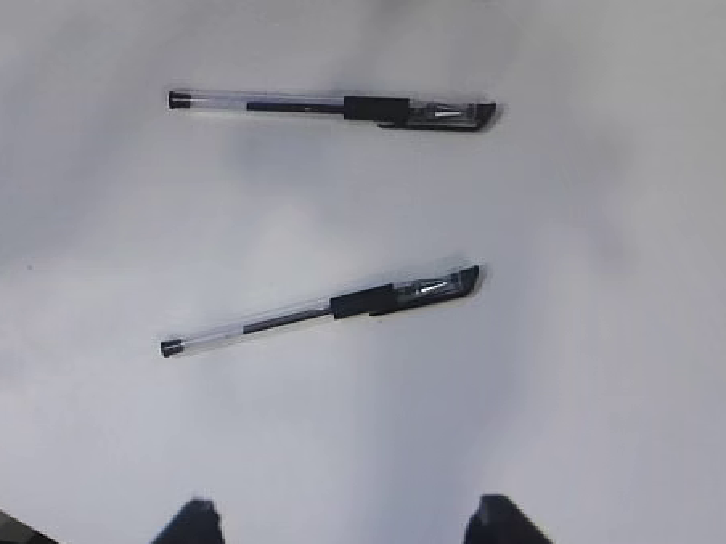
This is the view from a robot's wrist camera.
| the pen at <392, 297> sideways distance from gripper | 2.8 cm right |
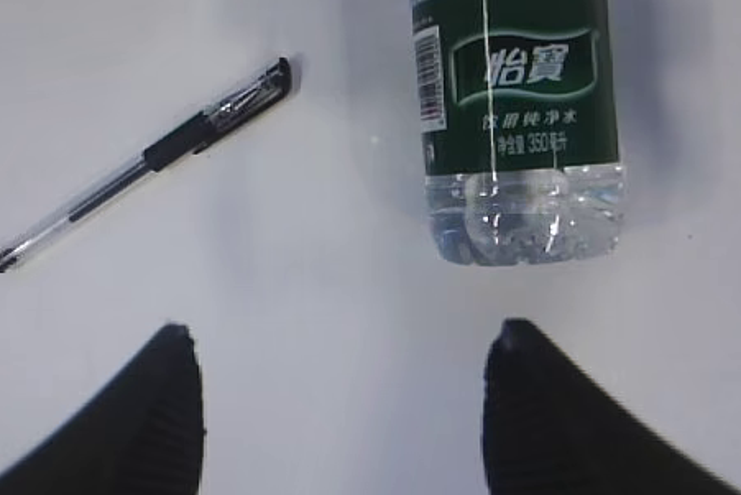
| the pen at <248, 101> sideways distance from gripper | 3.0 cm left |
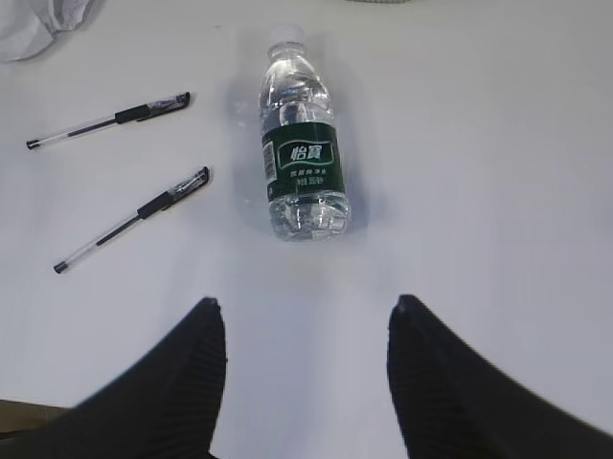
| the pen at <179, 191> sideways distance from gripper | 10.0 cm left |
